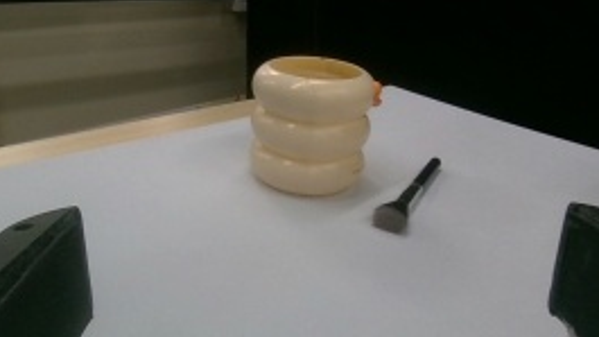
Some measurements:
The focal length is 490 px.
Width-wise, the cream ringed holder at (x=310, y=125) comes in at 3.8 inches.
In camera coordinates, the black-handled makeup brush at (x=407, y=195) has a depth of 15.9 inches.
